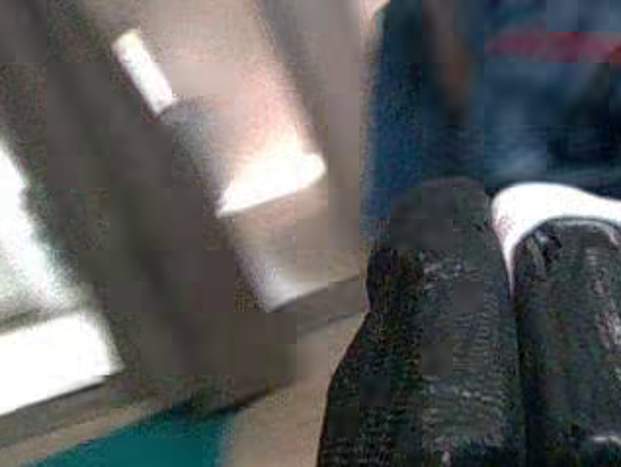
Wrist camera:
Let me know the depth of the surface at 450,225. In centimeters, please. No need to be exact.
8 cm
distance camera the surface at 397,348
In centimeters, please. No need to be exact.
7 cm
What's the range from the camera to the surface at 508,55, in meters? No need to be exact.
0.55 m
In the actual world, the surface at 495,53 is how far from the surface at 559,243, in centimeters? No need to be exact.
51 cm
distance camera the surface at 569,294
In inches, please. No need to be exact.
3 in
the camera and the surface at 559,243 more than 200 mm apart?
nope
